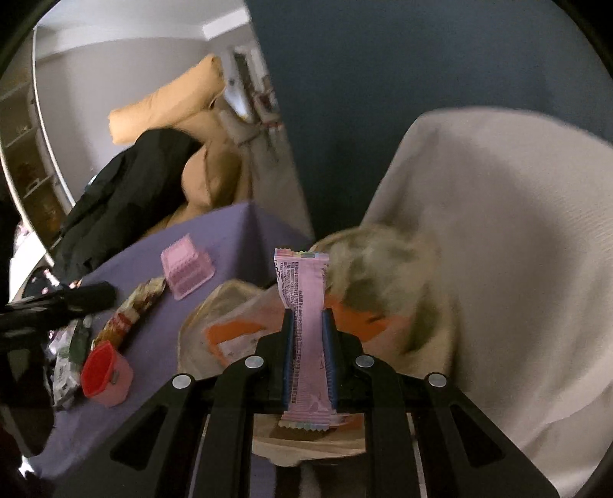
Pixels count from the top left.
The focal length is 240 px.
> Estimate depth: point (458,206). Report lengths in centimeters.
14.0 cm
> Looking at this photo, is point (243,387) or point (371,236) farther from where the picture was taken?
point (371,236)
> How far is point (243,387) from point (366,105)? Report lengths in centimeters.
28.9 cm
